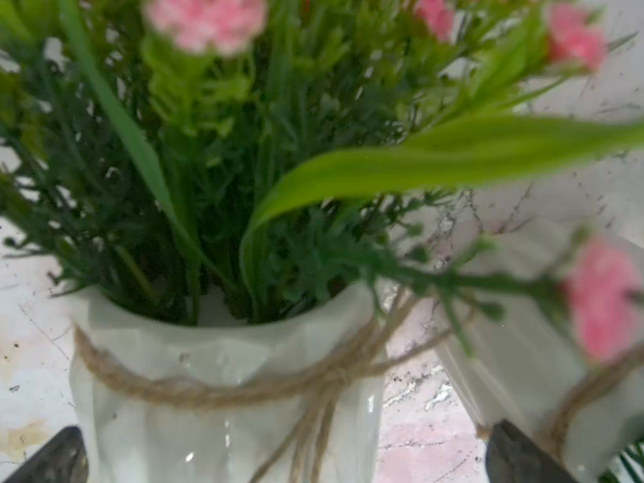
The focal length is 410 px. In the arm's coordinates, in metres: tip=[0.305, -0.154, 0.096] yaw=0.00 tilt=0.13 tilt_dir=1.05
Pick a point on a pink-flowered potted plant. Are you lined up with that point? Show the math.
Pink-flowered potted plant: pixel (214, 431)
Going straight down, the gripper lands at: (276, 274)
Offset right in the picture ≈ -0.015 m
Offset up in the picture ≈ 0.012 m (measured in the arm's xy plane; from this camera angle, the point appears below the landing spot)
Picture right, in the arm's axes = (cos(yaw), sin(yaw)) = (cos(0.00), sin(0.00)) = (1.000, 0.000)
Picture up, in the arm's axes = (-sin(yaw), cos(yaw)) = (0.000, 1.000)
Move = offset right × picture right + offset up × picture up = -0.015 × (1.000, 0.000) + 0.012 × (0.000, 1.000) = (-0.015, 0.012) m
Target = tip + move = (0.305, -0.154) + (-0.015, 0.012) = (0.290, -0.142) m
Distance to move = √((-0.015)² + 0.012²) = 0.019 m
Lined up (within 0.02 m)? 0.019 < 0.02, so yes
